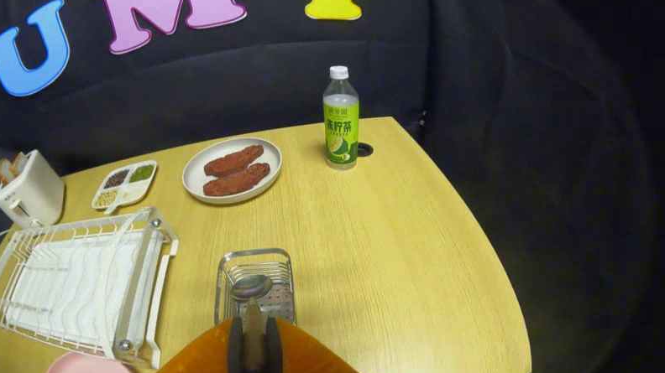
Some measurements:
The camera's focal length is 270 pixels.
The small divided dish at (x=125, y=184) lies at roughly 19 inches from the camera.
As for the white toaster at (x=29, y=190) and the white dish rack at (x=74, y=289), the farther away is the white toaster.
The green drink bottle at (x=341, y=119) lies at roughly 18 inches from the camera.
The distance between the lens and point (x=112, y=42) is 17 inches.
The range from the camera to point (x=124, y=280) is 11 inches.
